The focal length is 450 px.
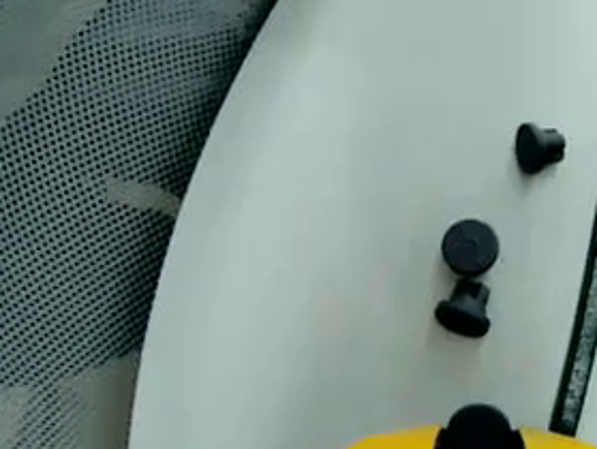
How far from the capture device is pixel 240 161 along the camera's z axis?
20.2cm

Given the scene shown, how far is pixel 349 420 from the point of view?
6.02 inches

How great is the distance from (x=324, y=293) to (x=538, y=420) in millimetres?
89

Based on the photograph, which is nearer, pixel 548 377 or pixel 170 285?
pixel 548 377

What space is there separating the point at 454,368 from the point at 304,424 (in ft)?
0.197

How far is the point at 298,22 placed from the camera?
0.214 m

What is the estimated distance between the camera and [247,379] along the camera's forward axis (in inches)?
6.84

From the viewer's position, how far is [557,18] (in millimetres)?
160

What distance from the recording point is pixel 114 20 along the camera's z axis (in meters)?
0.225

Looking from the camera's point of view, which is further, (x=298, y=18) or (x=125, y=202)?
(x=125, y=202)

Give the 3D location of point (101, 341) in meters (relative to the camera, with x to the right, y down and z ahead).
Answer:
(-0.115, 0.062, 0.233)

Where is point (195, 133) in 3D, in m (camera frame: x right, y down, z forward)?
(-0.062, -0.050, 0.257)

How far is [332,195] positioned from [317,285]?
35mm

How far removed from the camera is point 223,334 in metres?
0.183

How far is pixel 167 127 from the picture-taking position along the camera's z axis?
24.7cm

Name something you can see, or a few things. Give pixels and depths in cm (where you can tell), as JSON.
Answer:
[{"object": "mesh chair", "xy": [1, 204]}, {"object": "dark rubber stopper", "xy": [478, 435], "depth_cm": 10.7}]

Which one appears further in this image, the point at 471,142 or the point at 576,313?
the point at 471,142

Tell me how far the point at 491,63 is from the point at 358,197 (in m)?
0.079
